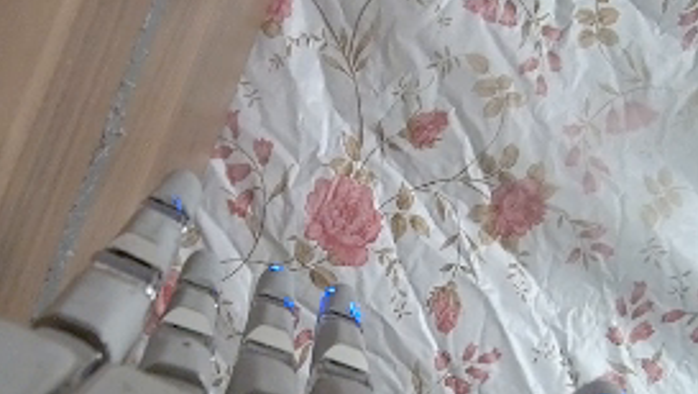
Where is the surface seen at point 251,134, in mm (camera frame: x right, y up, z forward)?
(-94, 53, 555)

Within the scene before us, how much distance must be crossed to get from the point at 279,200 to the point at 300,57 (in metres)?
0.130

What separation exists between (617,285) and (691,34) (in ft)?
0.779

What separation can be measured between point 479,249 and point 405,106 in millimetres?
150

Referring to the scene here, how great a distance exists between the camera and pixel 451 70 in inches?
22.59

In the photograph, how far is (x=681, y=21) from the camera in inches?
23.35

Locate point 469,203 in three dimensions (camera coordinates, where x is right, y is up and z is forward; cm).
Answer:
(11.9, -0.8, 57.6)

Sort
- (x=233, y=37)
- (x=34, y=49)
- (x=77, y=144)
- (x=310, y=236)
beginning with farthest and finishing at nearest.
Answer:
(x=310, y=236)
(x=233, y=37)
(x=77, y=144)
(x=34, y=49)

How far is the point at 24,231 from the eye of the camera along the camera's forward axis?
0.760 ft

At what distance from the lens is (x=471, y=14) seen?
1.901 ft

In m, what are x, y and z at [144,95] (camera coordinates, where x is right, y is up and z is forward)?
(-0.113, 0.050, 0.320)

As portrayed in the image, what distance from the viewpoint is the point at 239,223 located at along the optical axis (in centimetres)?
54.5

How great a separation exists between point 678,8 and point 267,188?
43.3 centimetres

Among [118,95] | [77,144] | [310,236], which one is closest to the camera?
[77,144]

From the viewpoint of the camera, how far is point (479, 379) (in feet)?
1.795

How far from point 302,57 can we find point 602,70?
29.5 centimetres

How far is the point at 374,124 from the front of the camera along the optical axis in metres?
0.576

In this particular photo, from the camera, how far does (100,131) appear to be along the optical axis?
0.911 feet

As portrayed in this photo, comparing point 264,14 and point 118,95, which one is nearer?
point 118,95

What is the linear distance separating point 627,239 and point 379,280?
25.1cm

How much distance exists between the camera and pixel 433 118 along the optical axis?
0.574m

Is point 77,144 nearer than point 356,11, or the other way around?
point 77,144

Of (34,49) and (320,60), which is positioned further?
(320,60)
